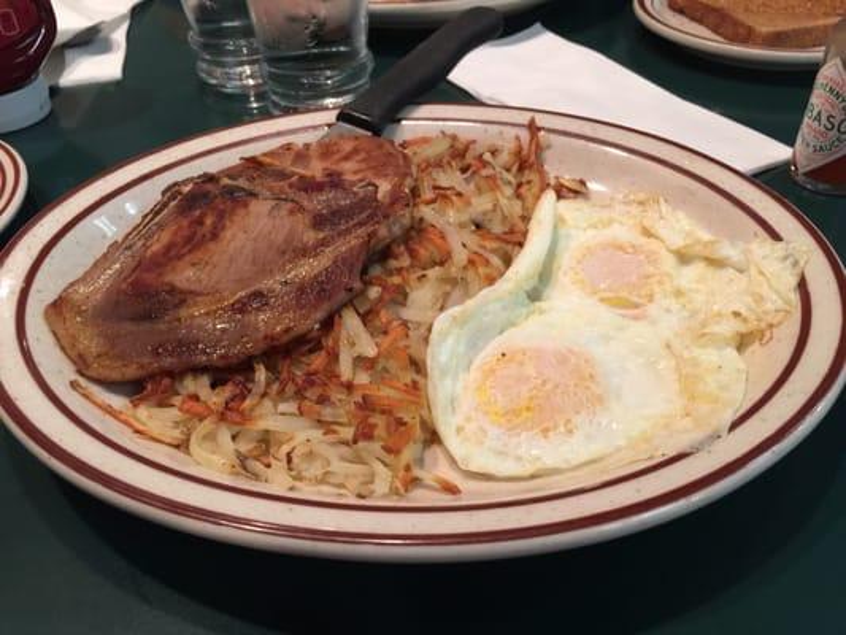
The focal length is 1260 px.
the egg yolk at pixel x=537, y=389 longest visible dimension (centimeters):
4
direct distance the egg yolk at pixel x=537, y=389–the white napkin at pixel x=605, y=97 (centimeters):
24
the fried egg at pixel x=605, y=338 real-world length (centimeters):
13
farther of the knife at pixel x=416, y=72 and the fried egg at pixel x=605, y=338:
knife
